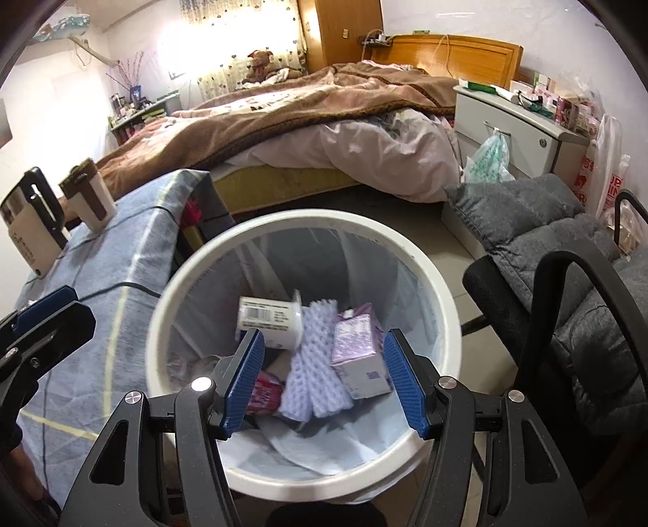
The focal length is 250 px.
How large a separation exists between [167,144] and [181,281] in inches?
26.73

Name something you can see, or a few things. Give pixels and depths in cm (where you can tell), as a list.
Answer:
- purple carton [359,357]: 17.7 cm
- red wrapper [265,393]: 21.1 cm
- grey cushioned chair [560,284]
- yogurt cup [269,322]: 23.0 cm

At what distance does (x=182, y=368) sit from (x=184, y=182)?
371 mm

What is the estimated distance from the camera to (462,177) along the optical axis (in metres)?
0.668

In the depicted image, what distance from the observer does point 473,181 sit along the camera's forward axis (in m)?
0.604

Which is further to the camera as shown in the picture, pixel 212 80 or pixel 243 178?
pixel 212 80

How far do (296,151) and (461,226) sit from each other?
65.2 cm

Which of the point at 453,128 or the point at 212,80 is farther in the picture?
the point at 212,80

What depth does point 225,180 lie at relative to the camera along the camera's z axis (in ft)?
2.150

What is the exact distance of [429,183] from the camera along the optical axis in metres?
0.704

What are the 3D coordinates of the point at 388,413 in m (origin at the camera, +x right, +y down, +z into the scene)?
(0.051, 0.107, 0.165)

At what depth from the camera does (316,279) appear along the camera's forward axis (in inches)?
11.34

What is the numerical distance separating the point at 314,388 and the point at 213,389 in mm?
151

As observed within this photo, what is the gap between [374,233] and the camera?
21.8 cm

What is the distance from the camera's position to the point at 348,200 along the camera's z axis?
96.2 centimetres

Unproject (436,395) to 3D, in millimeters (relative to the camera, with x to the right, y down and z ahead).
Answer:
(38, 41, 70)

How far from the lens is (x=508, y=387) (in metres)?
0.519

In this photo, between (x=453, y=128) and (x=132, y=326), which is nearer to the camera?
(x=132, y=326)
